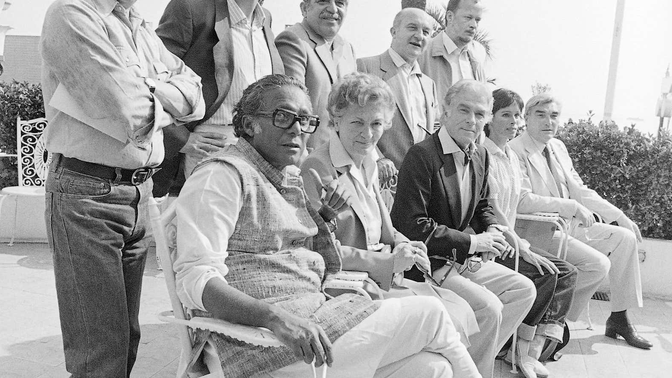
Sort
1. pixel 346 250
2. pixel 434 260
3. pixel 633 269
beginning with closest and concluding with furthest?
pixel 346 250, pixel 434 260, pixel 633 269

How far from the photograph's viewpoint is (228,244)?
197cm

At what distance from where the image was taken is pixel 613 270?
4.64m

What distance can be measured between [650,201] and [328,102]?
434 cm

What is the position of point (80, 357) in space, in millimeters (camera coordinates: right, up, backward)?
(-918, -604, -2151)

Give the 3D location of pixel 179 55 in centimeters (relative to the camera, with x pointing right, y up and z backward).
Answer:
(-76, 65, -291)

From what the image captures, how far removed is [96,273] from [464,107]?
2.18 meters

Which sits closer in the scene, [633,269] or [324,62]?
[324,62]

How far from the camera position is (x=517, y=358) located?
387cm

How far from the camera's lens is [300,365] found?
1.85 m

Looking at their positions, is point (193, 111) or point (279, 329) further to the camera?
point (193, 111)

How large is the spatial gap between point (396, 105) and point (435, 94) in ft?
1.50

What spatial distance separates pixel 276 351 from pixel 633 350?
11.7 ft

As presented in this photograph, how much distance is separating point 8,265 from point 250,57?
3900 mm

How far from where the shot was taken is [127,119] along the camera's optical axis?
6.61ft

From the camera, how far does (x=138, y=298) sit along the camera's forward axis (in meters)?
2.47

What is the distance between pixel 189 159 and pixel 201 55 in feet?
1.70

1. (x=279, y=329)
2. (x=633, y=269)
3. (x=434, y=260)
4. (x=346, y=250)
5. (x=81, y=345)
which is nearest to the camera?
(x=279, y=329)

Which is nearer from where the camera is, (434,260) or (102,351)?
(102,351)

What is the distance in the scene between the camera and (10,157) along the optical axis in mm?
6738

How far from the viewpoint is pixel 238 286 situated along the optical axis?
6.36ft

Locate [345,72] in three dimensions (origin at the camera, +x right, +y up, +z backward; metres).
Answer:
(0.06, 0.73, -3.77)

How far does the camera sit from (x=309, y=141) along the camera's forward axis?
353cm
